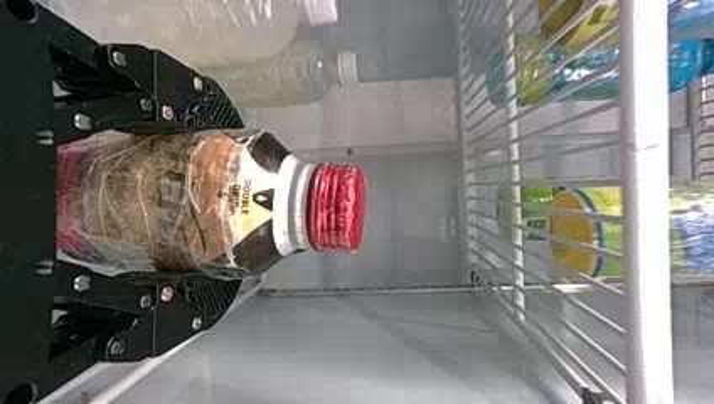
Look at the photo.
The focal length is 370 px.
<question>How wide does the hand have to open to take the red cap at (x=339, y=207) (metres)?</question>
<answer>about 0.023 m</answer>
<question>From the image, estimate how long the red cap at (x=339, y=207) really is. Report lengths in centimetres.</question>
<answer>about 3.5 cm</answer>
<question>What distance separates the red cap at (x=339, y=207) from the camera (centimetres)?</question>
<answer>about 14.7 cm</answer>
